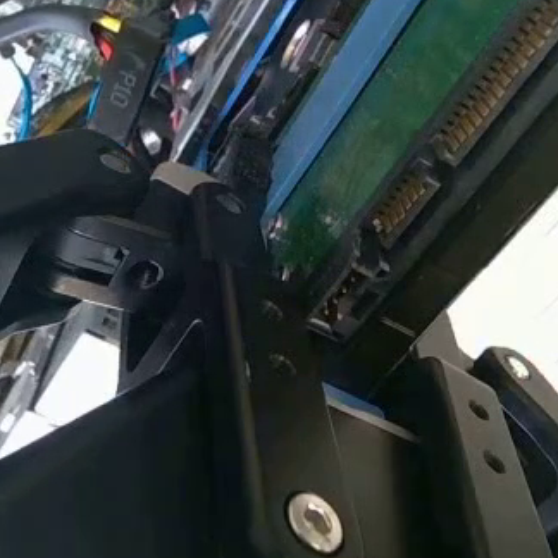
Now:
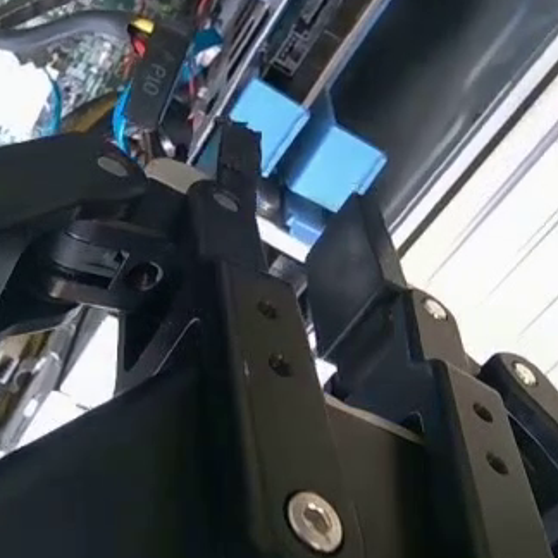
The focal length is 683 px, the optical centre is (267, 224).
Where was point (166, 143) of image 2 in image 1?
[149, 139]
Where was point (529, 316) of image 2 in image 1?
[534, 310]
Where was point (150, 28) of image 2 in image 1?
[117, 27]
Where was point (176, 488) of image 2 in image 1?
on the gripper
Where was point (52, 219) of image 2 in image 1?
on the gripper
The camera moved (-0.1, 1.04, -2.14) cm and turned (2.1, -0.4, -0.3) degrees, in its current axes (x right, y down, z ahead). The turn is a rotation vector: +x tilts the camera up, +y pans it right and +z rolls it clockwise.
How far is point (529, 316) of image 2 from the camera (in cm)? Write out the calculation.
In image 1: (534, 310)
Lens distortion: small
Corrected for the turn = (534, 310) rotated by (-2.1, 0.4, 0.3) degrees = (540, 337)
Parallax in y = 337 - 316 = 21 px
Pixels from centre = 337 - 224 = 113 px
Depth = (focal length * move down - pixels from centre * move ahead) / parallax = (683 * 1.04 - 113 * (-2.14)) / 21 = (710.32 - (-241.82)) / 21 = 952.14 / 21 = 45.3 cm
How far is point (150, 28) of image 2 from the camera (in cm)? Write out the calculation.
In image 1: (117, 27)
Lens distortion: small
Corrected for the turn = (117, 27) rotated by (-2.1, 0.4, 0.3) degrees = (124, 53)
Parallax in x = 124 - 150 = -26 px
Pixels from centre = 124 - 267 = -143 px
Depth = (focal length * move right - pixels from centre * move ahead) / parallax = (683 * (-0.1) - (-143) * (-2.14)) / (-26) = (-68.3 - 306.02) / (-26) = -374.32 / (-26) = 14.4 cm
